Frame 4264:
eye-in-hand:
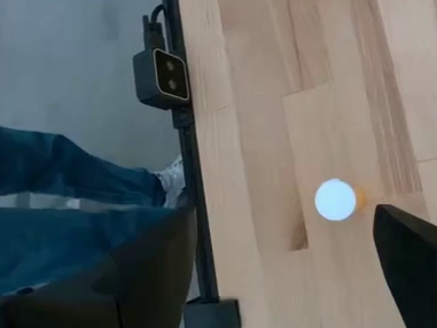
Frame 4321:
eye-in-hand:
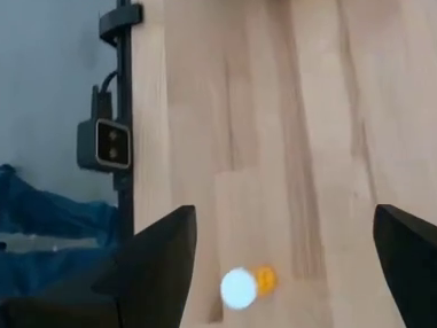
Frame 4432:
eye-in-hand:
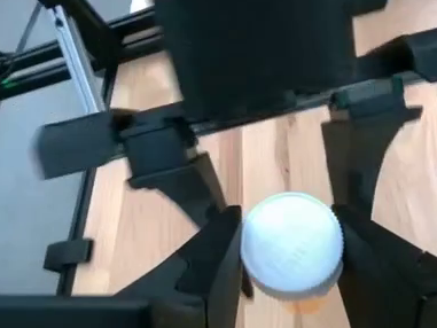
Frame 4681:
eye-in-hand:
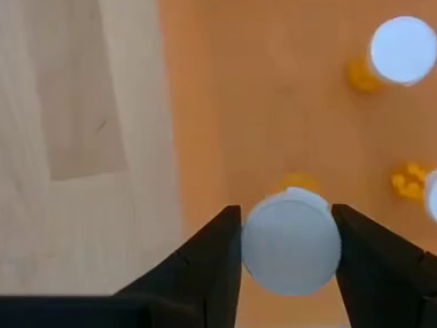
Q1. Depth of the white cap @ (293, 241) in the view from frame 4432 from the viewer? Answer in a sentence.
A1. The z-distance from the camera to the white cap @ (293, 241) in the view from frame 4432 is 9.2 centimetres.

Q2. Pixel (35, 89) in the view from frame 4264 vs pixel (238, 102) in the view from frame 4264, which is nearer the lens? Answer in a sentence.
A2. Of pixel (238, 102) in the view from frame 4264 and pixel (35, 89) in the view from frame 4264, the one nearer the lens is pixel (238, 102) in the view from frame 4264.

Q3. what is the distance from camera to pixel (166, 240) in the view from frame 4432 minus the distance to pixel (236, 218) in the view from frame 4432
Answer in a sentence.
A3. The depth of pixel (166, 240) in the view from frame 4432 exceeds that of pixel (236, 218) in the view from frame 4432 by 26.9 centimetres.

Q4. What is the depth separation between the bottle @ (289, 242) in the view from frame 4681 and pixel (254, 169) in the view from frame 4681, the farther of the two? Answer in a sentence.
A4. The distance from the camera to pixel (254, 169) in the view from frame 4681 minus the distance to the bottle @ (289, 242) in the view from frame 4681 comes out to 11.5 centimetres.

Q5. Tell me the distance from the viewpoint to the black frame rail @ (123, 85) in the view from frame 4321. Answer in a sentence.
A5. The black frame rail @ (123, 85) in the view from frame 4321 has a depth from the camera of 41.7 centimetres.

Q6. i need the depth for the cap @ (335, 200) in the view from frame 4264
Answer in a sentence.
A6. Measured from the camera, the cap @ (335, 200) in the view from frame 4264 is 23.3 centimetres away.

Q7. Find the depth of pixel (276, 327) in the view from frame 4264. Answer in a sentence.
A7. The distance from the camera to pixel (276, 327) in the view from frame 4264 comes out to 31.0 centimetres.

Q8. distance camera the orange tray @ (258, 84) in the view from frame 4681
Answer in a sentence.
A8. The orange tray @ (258, 84) in the view from frame 4681 is at a depth of 21.1 centimetres.

